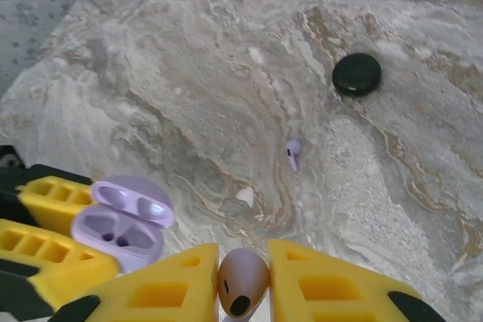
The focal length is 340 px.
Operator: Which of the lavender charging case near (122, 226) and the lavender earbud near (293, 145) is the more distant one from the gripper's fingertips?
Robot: The lavender earbud.
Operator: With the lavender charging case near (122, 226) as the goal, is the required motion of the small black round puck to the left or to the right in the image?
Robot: Left.
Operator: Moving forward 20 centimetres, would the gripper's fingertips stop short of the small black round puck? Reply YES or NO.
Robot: YES.
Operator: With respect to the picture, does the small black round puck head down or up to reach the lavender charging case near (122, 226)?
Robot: Down.
